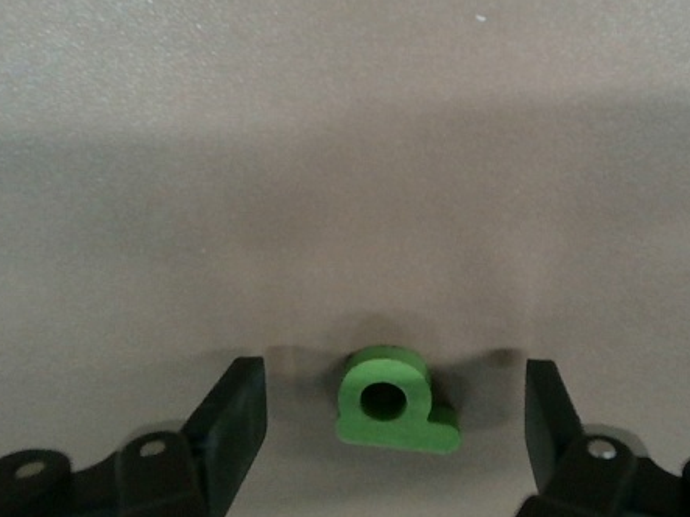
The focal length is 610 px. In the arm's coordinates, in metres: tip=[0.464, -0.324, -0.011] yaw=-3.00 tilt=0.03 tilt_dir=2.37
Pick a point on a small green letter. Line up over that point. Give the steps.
Small green letter: at (393, 399)
Going straight down, the gripper lands at: (393, 406)
Gap right in the image ≈ 0.000 m
Gap up in the image ≈ 0.005 m
Image right, in the arm's axes = (cos(yaw), sin(yaw)) = (cos(-3.00), sin(-3.00)) = (-0.990, -0.141)
Image up, in the arm's axes = (-sin(yaw), cos(yaw)) = (0.141, -0.990)
Move = gap right × image right + gap up × image up = 0.000 × (-0.990, -0.141) + 0.005 × (0.141, -0.990) = (0.001, -0.005) m
New position = tip + move = (0.464, -0.324) + (0.001, -0.005) = (0.465, -0.329) m
Length of the move = √(0.001² + (-0.005)²) = 0.005 m
Lined up before the move (within 0.02 m)? 0.005 < 0.02, so yes
